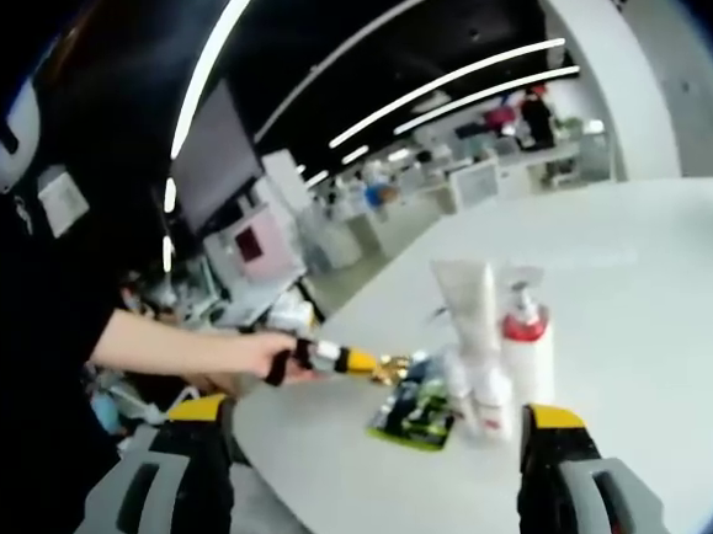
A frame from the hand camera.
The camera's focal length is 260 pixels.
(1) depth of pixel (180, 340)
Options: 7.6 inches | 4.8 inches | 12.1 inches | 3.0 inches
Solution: 12.1 inches
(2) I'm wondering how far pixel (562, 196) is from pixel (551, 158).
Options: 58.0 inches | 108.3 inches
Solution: 58.0 inches
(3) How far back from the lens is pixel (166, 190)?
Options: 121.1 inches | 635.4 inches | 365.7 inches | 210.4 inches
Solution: 121.1 inches
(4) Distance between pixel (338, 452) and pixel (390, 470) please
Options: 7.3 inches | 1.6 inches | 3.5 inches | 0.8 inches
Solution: 3.5 inches
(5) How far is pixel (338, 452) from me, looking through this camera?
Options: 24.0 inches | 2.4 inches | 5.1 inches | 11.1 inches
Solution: 11.1 inches
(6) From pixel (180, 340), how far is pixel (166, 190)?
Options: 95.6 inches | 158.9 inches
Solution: 158.9 inches
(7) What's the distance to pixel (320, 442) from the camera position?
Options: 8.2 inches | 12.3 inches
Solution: 12.3 inches
